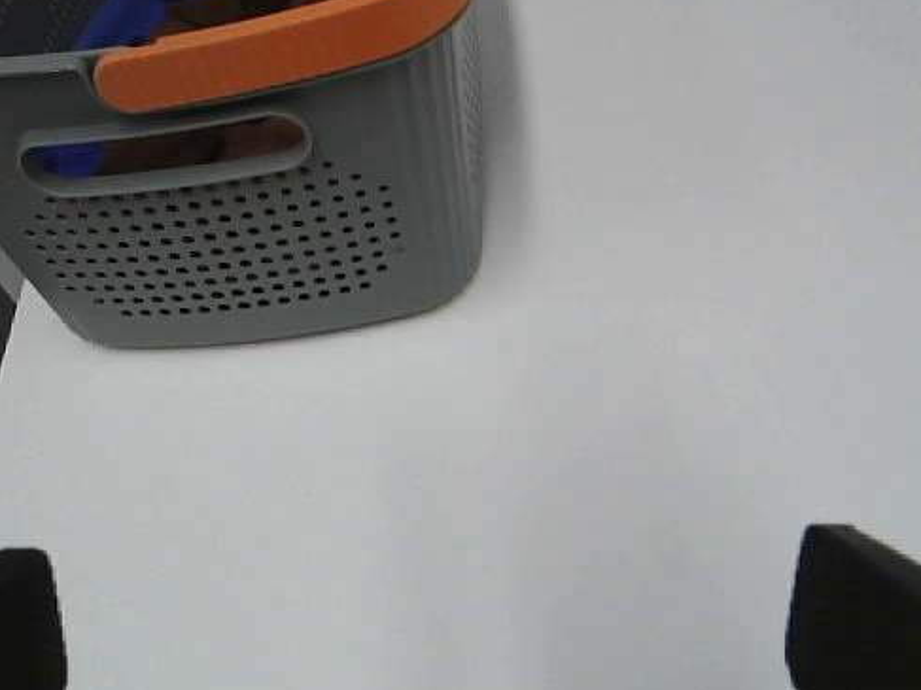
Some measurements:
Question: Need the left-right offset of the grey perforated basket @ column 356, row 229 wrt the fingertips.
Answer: My estimate is 2.4 centimeters to the left.

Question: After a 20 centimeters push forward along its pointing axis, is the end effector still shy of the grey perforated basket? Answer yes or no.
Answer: Yes.

